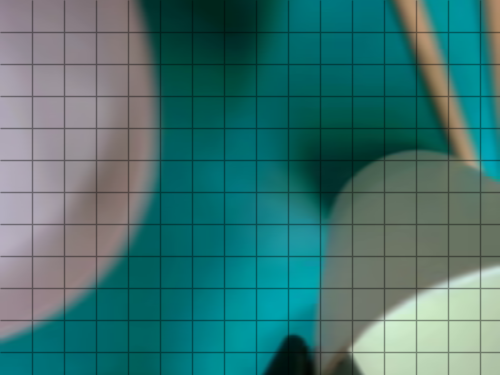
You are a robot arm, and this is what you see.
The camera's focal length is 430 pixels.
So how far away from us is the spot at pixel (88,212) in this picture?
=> The depth is 0.148m.
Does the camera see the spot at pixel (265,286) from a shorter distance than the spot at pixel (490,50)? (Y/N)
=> N
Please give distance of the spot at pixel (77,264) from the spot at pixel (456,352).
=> Looks like 0.124m.
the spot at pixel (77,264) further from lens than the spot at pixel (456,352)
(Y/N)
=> Y
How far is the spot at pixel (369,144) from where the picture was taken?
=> Estimated at 0.145m.
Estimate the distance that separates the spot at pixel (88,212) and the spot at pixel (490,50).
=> Estimated: 0.138m.
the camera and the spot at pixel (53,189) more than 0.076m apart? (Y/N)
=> Y
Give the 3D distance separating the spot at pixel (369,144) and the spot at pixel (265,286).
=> 0.073m or so.
